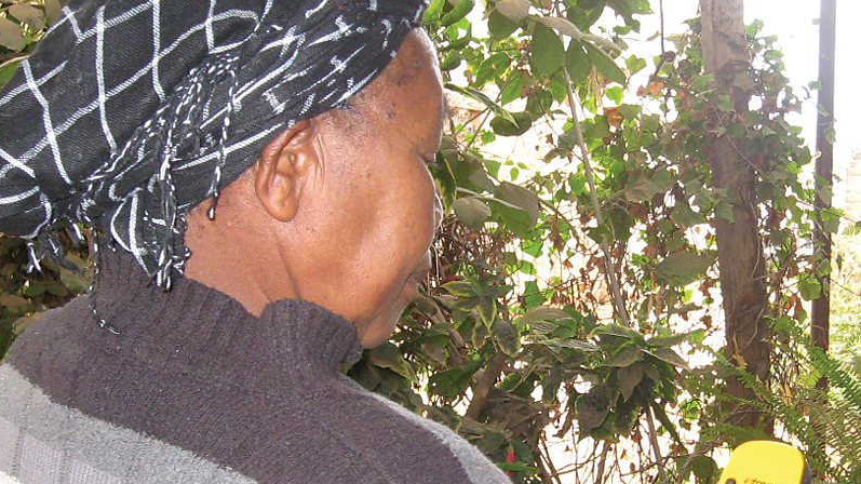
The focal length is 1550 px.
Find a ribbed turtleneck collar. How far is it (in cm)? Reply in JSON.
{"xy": [212, 321], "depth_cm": 91.1}
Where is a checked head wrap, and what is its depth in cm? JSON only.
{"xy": [182, 79], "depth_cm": 90.2}
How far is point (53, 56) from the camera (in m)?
0.91
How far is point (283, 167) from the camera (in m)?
0.93
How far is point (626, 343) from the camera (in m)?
1.71
